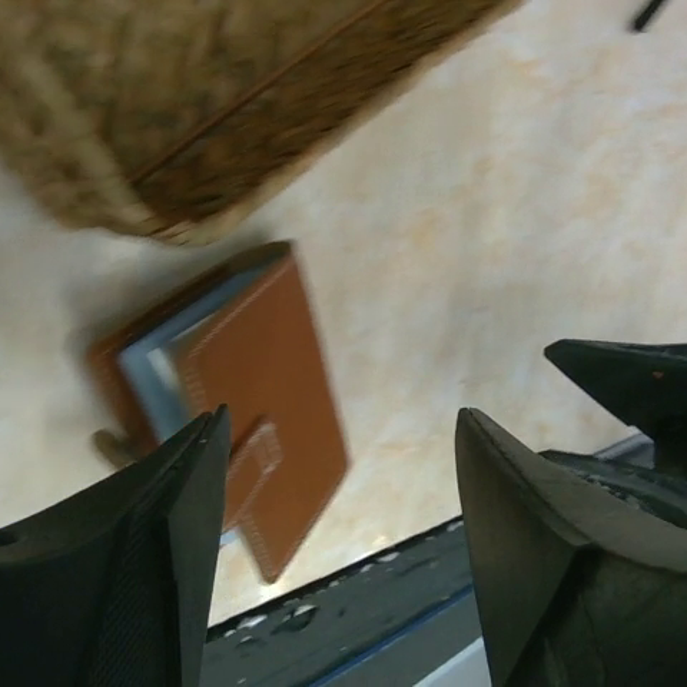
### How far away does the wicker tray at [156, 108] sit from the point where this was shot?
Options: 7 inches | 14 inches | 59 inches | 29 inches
7 inches

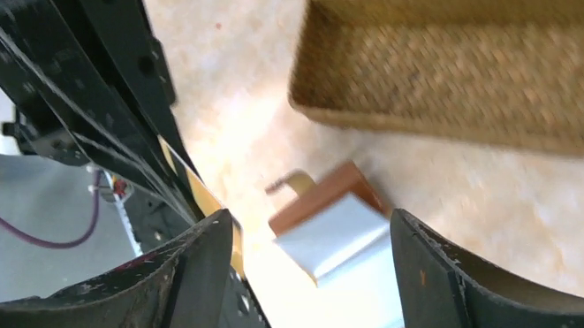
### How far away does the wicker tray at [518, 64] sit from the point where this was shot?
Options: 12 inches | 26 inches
12 inches

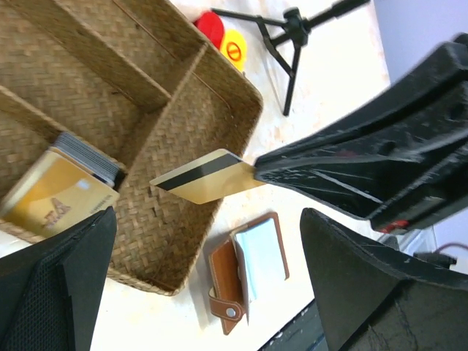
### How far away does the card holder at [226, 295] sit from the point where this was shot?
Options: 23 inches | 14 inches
14 inches

